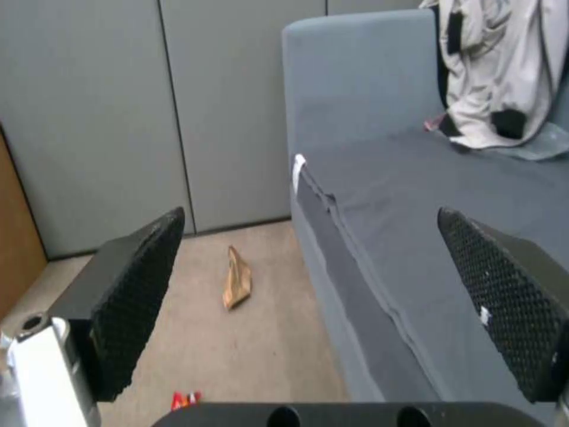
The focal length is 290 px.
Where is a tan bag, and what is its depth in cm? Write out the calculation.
Pixel: (237, 278)
Edges: (226, 277), (251, 280)
Span in the image = √((251 - 226)² + (280 - 277)²) = 25 px
Real span ≈ 8.3 cm
Distance from the camera = focal length · real span / span in the image = 290 · 8.3 / 25 = 96.3 cm
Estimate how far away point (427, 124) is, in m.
0.898
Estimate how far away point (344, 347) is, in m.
0.568
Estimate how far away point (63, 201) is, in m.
1.040
